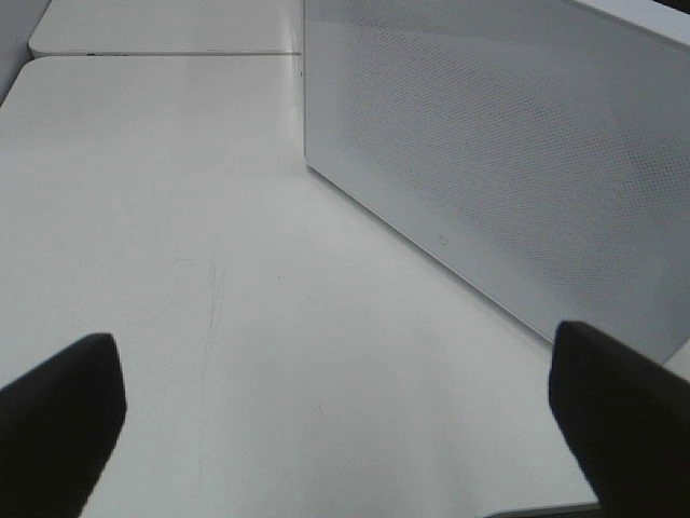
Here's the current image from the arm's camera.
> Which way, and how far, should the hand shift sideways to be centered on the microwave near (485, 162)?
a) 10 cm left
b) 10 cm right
b
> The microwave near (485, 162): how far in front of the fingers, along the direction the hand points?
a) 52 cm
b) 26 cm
b
